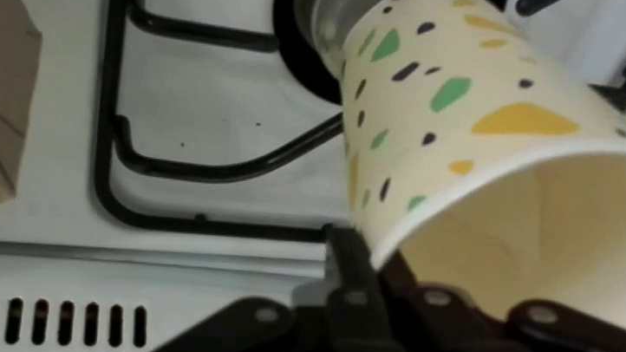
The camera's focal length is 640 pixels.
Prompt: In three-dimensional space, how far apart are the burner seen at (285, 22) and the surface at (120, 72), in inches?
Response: It comes to 2.8 inches.

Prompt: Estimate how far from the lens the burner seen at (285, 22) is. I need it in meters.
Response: 0.263 meters or so.

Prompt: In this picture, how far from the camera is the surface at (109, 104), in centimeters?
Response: 24.3 centimeters or so.

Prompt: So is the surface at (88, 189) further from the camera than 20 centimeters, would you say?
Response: Yes.

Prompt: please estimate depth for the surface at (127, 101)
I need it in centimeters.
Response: Its depth is about 26.3 centimeters.

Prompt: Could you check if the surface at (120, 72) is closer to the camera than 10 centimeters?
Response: No.

